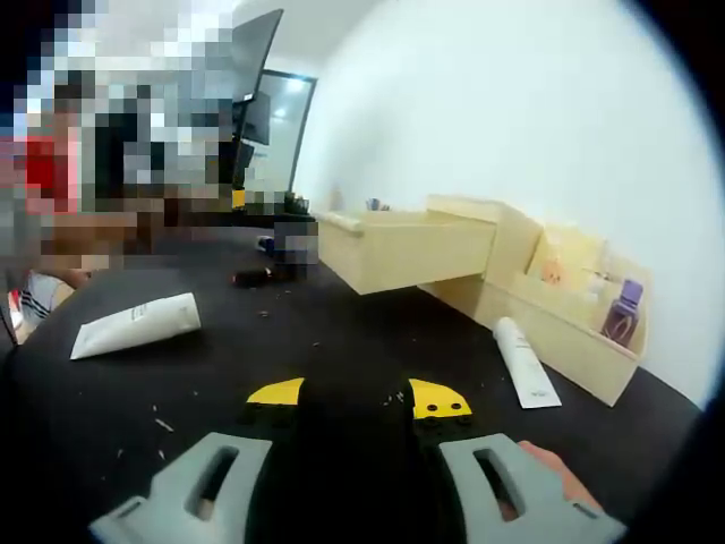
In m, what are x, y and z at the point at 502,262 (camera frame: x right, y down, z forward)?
(0.179, -0.011, 0.264)

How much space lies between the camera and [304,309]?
0.743 feet

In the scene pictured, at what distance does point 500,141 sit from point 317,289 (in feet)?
1.657

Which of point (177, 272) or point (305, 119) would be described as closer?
point (177, 272)

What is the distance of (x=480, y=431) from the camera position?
61 millimetres

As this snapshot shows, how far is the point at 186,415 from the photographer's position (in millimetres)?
78

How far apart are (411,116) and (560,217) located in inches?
24.04

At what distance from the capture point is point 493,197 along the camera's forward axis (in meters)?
0.455

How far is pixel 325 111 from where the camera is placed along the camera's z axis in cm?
160.0

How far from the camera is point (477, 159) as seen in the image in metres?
0.483

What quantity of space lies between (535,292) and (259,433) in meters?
0.321

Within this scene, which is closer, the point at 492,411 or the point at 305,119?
the point at 492,411

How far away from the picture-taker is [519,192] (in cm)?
39.4

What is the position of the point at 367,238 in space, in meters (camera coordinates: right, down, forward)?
(0.005, -0.025, 0.178)

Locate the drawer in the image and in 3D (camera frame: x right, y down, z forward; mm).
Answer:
(409, 253), at (41, -15, 198)

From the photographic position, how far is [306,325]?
197 millimetres

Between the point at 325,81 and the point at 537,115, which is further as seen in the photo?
the point at 325,81

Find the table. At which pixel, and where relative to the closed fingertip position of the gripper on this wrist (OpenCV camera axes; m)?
(340, 341), offset (-0.027, 0.000, 0.056)

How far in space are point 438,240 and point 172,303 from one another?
0.224m
